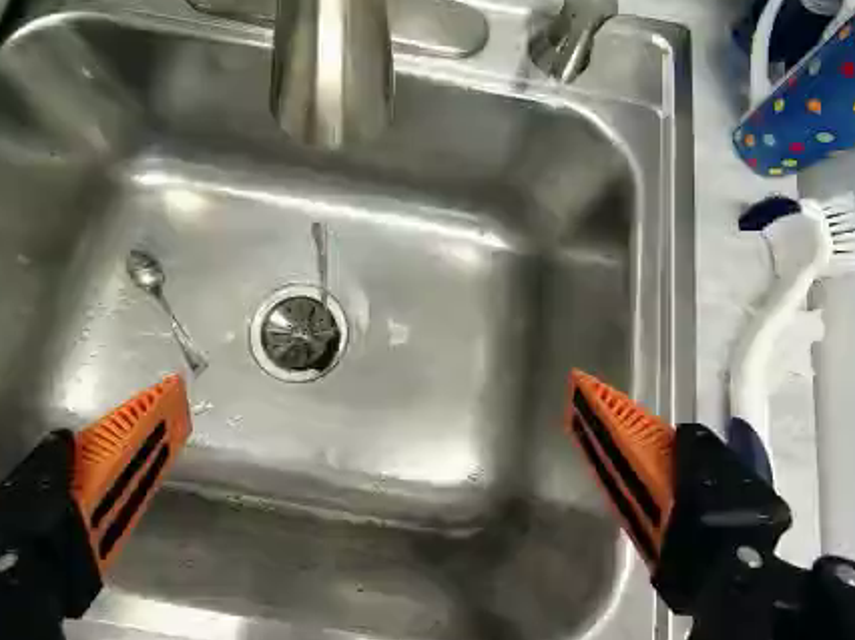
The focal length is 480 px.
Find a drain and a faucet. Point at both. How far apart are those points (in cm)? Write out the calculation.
Drain: pixel (300, 326), depth ≈ 55.4 cm
Faucet: pixel (330, 69), depth ≈ 18.0 cm
Gap across the image ≈ 15.3 cm
Depth gap = 55.4 - 18.0 = 37.4 cm
Distance = √(gap across the image² + depth gap²) = √(15.3² + 37.4²) = 40.4 cm
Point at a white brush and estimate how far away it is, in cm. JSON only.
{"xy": [821, 239], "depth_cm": 32.7}
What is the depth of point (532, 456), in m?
0.448
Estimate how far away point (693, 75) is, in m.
0.415
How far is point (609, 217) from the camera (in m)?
0.409
